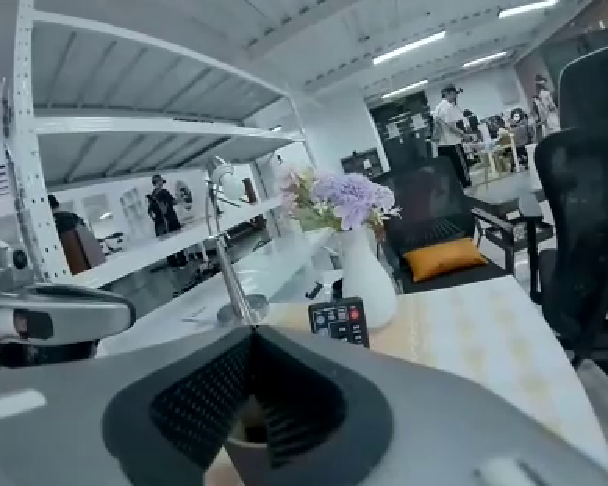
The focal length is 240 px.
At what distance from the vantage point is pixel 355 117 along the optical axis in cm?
471.8

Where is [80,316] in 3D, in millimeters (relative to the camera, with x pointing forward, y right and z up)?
(118, -150, -57)

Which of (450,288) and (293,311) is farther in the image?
(293,311)

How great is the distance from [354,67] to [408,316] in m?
4.652

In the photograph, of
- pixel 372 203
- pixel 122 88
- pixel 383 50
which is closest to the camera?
pixel 372 203

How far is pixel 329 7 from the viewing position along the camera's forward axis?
1849 millimetres

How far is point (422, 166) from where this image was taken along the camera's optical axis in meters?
1.272

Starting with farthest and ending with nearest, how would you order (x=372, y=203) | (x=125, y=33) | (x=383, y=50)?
(x=383, y=50), (x=125, y=33), (x=372, y=203)

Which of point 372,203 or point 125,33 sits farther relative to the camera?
point 125,33

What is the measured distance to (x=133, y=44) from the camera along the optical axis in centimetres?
60.1

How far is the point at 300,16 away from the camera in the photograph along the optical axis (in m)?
1.969

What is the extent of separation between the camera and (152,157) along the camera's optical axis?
0.999 metres

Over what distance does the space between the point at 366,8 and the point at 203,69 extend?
2.618m

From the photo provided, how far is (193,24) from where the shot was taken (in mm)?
1543

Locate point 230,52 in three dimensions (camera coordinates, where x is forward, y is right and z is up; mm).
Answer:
(2079, -760, 2159)

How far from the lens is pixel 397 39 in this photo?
3110 millimetres

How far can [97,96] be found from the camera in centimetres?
78.2

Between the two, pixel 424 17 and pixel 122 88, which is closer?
pixel 122 88

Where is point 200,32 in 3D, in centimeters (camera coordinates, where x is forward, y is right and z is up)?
(166.4, -95.6, 211.3)

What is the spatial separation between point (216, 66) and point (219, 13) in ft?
4.439

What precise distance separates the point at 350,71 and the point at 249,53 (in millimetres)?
2228

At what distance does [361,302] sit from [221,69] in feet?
4.709

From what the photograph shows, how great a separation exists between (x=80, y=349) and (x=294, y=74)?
4.445 metres
